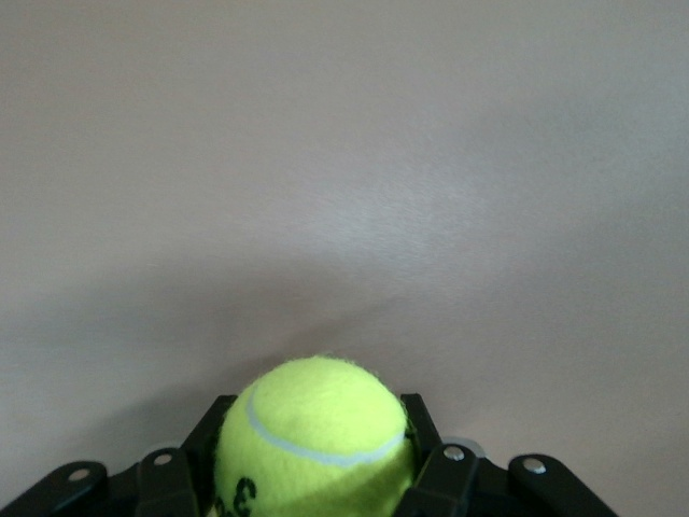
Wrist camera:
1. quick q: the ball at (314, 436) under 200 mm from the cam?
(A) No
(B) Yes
B
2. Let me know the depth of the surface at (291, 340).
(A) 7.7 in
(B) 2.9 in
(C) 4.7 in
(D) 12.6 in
A
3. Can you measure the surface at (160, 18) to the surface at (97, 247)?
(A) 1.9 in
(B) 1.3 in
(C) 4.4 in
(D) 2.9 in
C
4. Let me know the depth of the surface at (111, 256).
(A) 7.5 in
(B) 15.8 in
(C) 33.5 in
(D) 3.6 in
A
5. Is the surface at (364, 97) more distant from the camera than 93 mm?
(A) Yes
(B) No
A
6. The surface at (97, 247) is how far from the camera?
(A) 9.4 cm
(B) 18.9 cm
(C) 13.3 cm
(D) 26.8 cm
B
